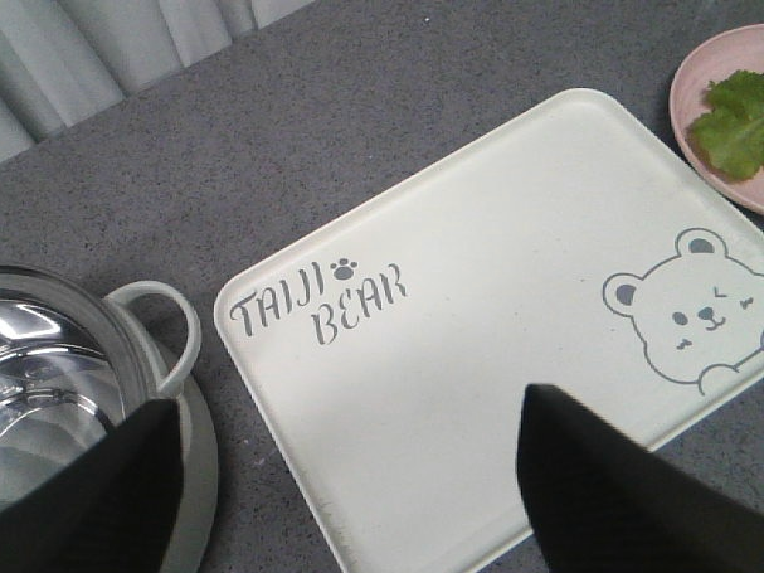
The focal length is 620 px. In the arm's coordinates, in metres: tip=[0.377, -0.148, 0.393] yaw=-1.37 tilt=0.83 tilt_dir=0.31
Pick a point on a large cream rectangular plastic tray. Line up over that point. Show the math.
Large cream rectangular plastic tray: at (388, 374)
Spot straight below the gripper: (395, 528)
Error right in the picture: about -0.002 m
Error up in the picture: about 0.104 m
Picture right, in the arm's axes = (cos(yaw), sin(yaw)) = (cos(-1.37), sin(-1.37)) = (0.199, -0.980)
Picture up, in the arm's axes = (-sin(yaw), cos(yaw)) = (0.980, 0.199)
Move = error right * picture right + error up * picture up = -0.002 * (0.199, -0.980) + 0.104 * (0.980, 0.199) = (0.102, 0.023) m
Goal = tip + move = (0.377, -0.148) + (0.102, 0.023) = (0.479, -0.125) m
Distance to move = sqrt(0.102^2 + 0.023^2) = 0.105 m
Already lined up (within 0.02 m)? 0.105 >= 0.02, so no
